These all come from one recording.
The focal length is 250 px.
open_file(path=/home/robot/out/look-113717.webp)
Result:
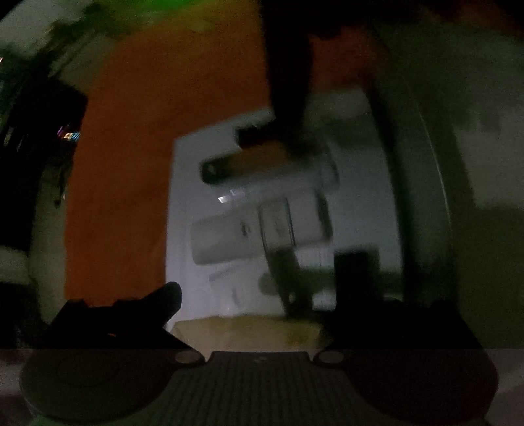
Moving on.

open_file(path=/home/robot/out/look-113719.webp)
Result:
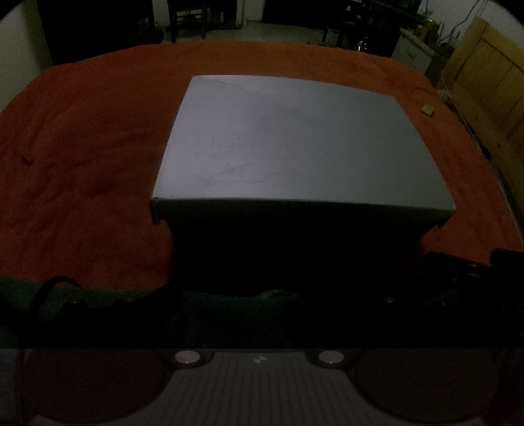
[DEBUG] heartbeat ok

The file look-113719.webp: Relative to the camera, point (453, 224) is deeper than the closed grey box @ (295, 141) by 12 cm.
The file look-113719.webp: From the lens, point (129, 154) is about 38 cm away.
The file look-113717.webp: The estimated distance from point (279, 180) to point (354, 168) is 8 cm.
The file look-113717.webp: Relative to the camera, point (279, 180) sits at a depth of 25 cm.
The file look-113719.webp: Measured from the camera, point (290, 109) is 28 cm away.
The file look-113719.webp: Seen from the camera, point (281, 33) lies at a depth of 237 cm.
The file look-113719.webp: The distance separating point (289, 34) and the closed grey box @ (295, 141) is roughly 312 cm.
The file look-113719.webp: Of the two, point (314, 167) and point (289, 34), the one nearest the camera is point (314, 167).
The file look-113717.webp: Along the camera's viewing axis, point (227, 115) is 33 cm out.
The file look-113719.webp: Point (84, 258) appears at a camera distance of 28 cm.
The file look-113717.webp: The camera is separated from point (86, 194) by 45 cm.
